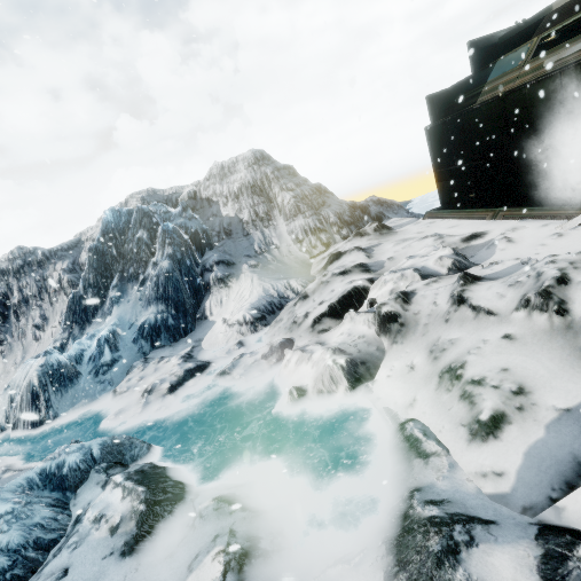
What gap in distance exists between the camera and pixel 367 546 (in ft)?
11.7

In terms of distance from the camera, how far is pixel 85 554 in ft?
14.5

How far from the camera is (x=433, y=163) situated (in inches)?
503

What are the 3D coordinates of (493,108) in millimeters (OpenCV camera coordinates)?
(5177, -4624, 9554)

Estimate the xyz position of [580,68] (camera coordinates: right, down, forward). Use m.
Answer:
(5.58, -4.26, 7.23)

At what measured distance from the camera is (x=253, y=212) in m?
15.7

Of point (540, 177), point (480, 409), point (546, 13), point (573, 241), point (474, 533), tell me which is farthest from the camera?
point (546, 13)

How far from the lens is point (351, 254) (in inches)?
445

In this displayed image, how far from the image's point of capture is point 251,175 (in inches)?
651

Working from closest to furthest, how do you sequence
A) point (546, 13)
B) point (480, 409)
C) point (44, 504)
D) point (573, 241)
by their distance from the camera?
point (480, 409), point (44, 504), point (573, 241), point (546, 13)

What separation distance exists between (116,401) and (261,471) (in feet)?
19.1

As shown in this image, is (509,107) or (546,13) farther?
(546,13)

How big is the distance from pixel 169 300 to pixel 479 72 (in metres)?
12.1

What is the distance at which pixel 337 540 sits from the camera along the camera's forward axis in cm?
379

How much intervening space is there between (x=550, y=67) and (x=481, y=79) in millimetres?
2814

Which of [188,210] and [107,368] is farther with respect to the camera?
[188,210]

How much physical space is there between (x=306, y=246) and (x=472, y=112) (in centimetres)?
687

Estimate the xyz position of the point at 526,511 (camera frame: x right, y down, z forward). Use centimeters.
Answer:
(215, 201, 321)

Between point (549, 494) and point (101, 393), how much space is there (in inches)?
401

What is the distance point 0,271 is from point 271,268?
1345 centimetres

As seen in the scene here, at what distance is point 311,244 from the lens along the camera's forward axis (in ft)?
47.7

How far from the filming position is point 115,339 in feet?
38.7

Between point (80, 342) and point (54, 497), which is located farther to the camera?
point (80, 342)
